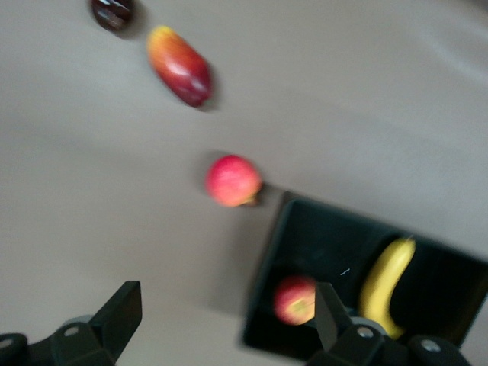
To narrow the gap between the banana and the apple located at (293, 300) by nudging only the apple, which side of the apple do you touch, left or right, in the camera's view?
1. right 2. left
2
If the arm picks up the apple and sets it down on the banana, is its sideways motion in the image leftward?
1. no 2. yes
1
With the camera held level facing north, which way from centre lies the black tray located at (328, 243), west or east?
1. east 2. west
1
